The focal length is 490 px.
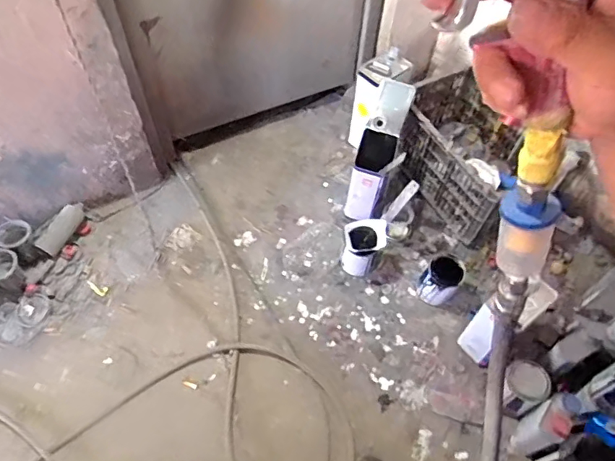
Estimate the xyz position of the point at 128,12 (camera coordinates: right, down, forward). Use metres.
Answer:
(-0.488, -0.594, 1.334)

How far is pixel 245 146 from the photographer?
1905mm

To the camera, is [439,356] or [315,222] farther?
[315,222]

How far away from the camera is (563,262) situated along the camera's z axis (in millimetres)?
1657

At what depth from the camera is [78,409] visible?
129.8 centimetres

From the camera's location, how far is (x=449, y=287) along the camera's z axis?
4.661 feet

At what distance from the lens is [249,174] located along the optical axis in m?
1.91

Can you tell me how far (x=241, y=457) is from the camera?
1246 millimetres

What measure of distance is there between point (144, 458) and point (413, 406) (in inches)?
28.68

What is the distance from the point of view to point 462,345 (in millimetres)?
1416

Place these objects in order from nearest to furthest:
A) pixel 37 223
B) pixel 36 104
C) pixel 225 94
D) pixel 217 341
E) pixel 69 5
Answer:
pixel 69 5
pixel 36 104
pixel 217 341
pixel 37 223
pixel 225 94

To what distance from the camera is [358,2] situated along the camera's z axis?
1.68 metres

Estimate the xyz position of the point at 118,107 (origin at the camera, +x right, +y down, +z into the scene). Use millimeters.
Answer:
(-540, -351, 1394)

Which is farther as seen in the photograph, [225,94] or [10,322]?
[225,94]

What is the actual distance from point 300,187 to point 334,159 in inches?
7.90

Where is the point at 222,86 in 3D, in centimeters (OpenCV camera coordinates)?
(-29.2, -49.6, 169.6)

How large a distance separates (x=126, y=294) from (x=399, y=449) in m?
0.90

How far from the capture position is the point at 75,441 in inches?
49.33

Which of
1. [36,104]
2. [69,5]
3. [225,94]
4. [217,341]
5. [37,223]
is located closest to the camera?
[69,5]

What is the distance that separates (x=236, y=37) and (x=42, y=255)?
92.4 centimetres

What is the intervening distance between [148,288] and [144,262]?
94 mm

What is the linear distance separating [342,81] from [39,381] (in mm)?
1470

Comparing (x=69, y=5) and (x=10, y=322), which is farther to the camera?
(x=10, y=322)
